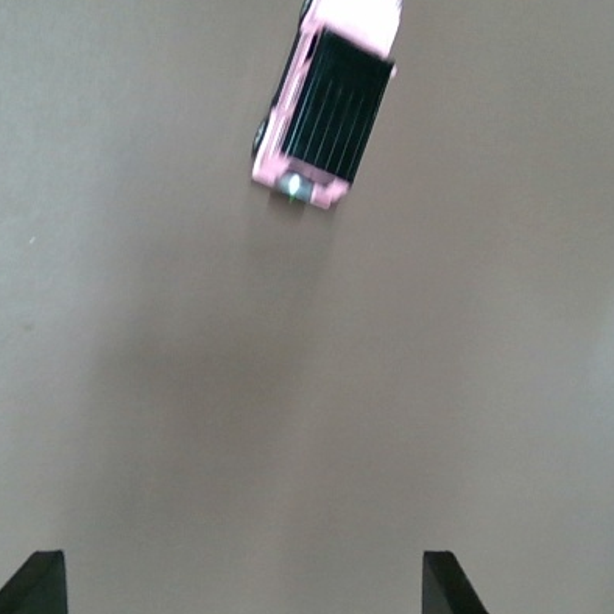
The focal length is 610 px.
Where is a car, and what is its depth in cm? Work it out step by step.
Pixel: (312, 137)
Edge pixels: (286, 68), (379, 102)
Apparent span = √((379 - 286)² + (102 - 68)²) = 99 px
Actual span ≈ 5.4 cm
Depth = focal length × actual span / apparent span = 610 × 5.4 / 99 = 33.3 cm
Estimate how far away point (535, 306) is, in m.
0.41
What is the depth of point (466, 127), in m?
0.38
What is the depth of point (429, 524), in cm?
40.7
